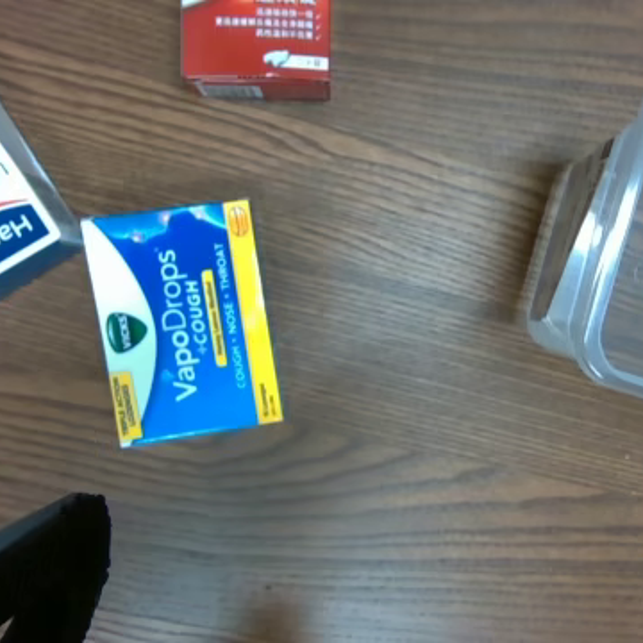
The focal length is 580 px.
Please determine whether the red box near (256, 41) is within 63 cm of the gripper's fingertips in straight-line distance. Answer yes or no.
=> Yes
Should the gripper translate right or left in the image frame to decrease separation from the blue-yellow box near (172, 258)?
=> Left
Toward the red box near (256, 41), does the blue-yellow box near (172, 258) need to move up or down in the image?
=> Up
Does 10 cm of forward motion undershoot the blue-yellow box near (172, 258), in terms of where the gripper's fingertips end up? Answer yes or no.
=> Yes
